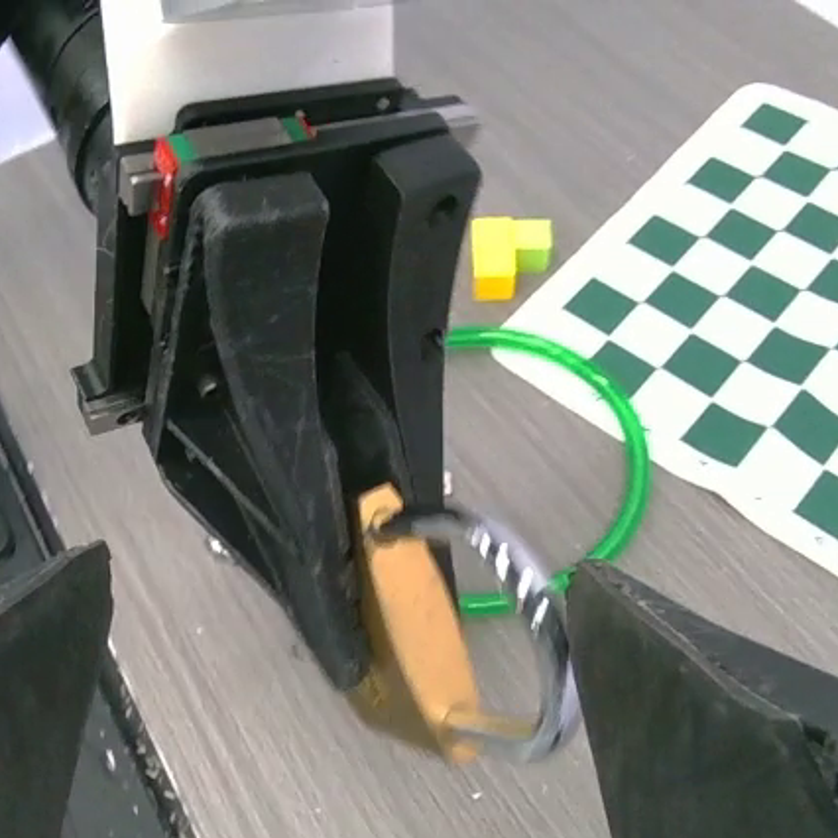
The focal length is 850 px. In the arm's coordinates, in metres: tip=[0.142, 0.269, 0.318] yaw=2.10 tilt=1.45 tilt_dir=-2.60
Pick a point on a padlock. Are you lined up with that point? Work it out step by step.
Padlock: pixel (416, 628)
Where the gripper would land if it went straight down: (361, 690)
Gap right in the picture ≈ 0.014 m
Gap up in the picture ≈ 0.009 m
Picture right, in the arm's axes = (cos(yaw), sin(yaw)) = (cos(2.10), sin(2.10)) = (-0.505, 0.863)
Picture up, in the arm's axes = (-sin(yaw), cos(yaw)) = (-0.863, -0.505)
Move = gap right · picture right + gap up · picture up = 0.014 · (-0.505, 0.863) + 0.009 · (-0.863, -0.505) = (-0.015, 0.008) m
Target = tip + move = (0.142, 0.269) + (-0.015, 0.008) = (0.127, 0.277) m
Distance to move = √((-0.015)² + 0.008²) = 0.017 m
Lined up (within 0.02 m)? 0.017 < 0.02, so yes
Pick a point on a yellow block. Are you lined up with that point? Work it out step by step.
Yellow block: pixel (508, 246)
Where the gripper would land if it went straight down: (361, 690)
Gap right in the picture ≈ 0.080 m
Gap up in the picture ≈ 0.355 m
Picture right, in the arm's axes = (cos(yaw), sin(yaw)) = (cos(2.10), sin(2.10)) = (-0.505, 0.863)
Picture up, in the arm's axes = (-sin(yaw), cos(yaw)) = (-0.863, -0.505)
Move = gap right · picture right + gap up · picture up = 0.080 · (-0.505, 0.863) + 0.355 · (-0.863, -0.505) = (-0.347, -0.110) m
Target = tip + move = (0.142, 0.269) + (-0.347, -0.110) = (-0.205, 0.159) m
Distance to move = √((-0.347)² + (-0.110)²) = 0.364 m
Lined up (within 0.02 m)? 0.364 ≥ 0.02, so no
